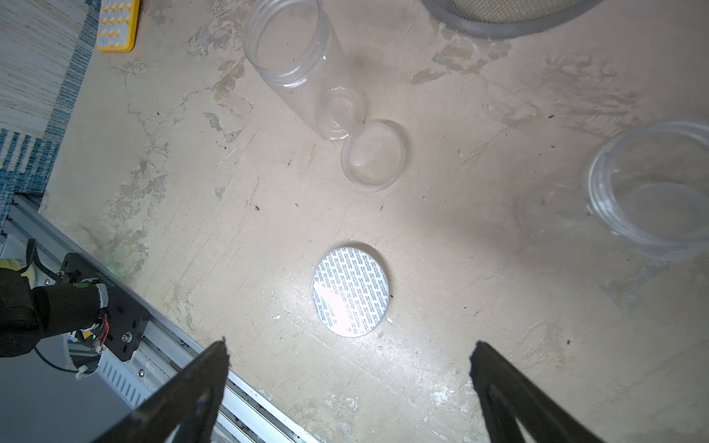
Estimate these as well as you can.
Can you tell how far pixel column 67, row 96 is from the camera? Use m. Answer in JSON.
Answer: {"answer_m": 0.490}
Does the camera see pixel column 464, row 134 at a greater distance than pixel column 143, row 279? Answer in JSON.
Answer: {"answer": false}
Estimate how far from the lens pixel column 252, row 398 is. Use m. Answer in JSON.
Answer: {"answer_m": 0.298}
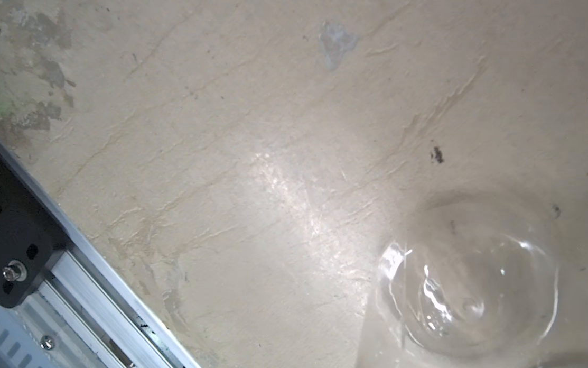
Can you tell how far pixel column 457, row 102 is from the camera? Use m. Answer in JSON.
Answer: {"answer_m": 0.148}
Does the camera see pixel column 7, row 72 at a greater distance than pixel column 483, row 261? Answer in JSON.
Answer: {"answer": true}
Estimate how far from the lens pixel column 351, row 323 is. Use m. Answer in JSON.
Answer: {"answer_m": 0.179}
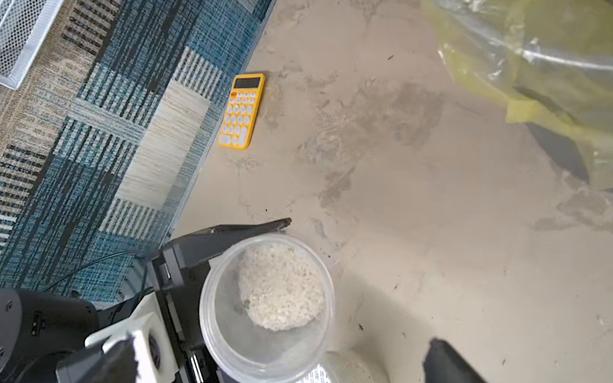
Can you tell how far pixel column 300, row 221 is from the camera? Use m. Answer in JSON.
Answer: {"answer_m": 0.581}
Does the camera see pixel column 149, row 124 at a greater distance than pixel column 466, row 323? Answer in JSON.
Answer: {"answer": true}
Estimate how far from the lens pixel column 434, row 13 is. Use m. Answer in JSON.
Answer: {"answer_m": 0.218}
